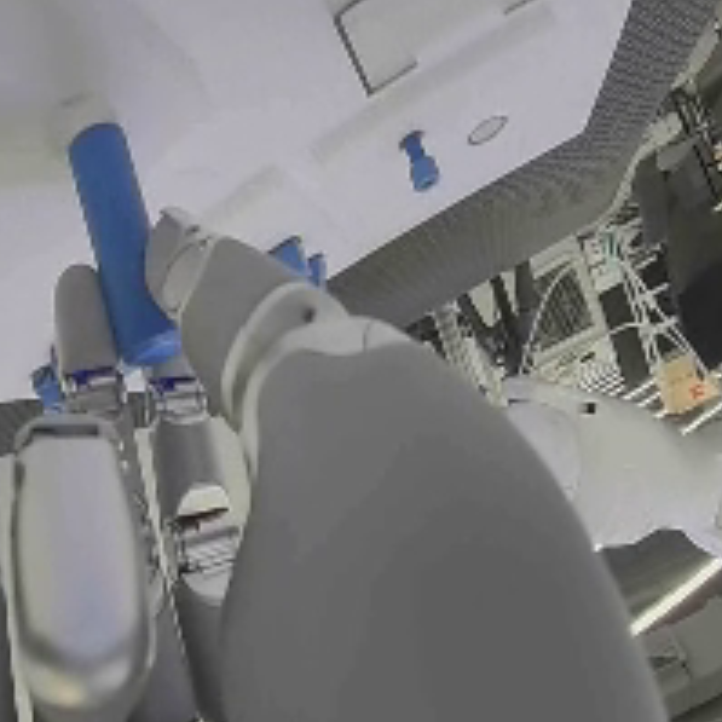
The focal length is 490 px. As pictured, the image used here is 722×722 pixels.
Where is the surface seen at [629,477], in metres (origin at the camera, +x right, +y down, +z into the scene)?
(0.258, 0.082, 0.428)

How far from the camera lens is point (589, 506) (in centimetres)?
41.9

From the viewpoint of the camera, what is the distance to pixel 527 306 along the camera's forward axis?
832 millimetres

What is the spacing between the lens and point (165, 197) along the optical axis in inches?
6.80

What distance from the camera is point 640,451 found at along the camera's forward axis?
435 mm

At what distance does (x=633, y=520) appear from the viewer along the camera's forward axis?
439 millimetres

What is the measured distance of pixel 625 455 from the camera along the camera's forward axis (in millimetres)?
430

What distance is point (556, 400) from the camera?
16.91 inches

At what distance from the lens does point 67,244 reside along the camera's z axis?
15.7 cm
